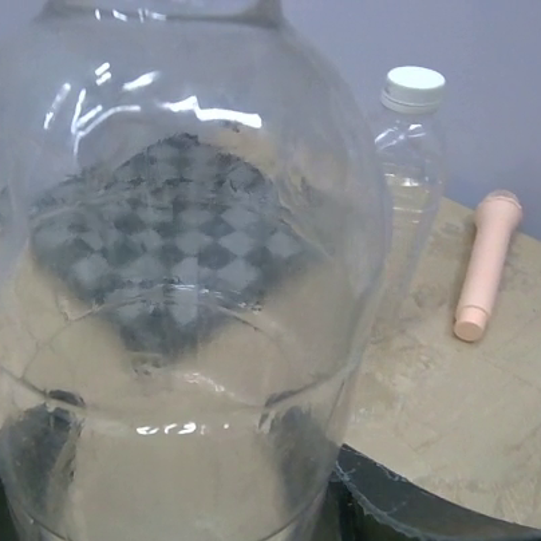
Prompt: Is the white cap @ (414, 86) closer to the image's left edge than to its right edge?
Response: No

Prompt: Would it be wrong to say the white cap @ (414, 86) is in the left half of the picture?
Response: Yes

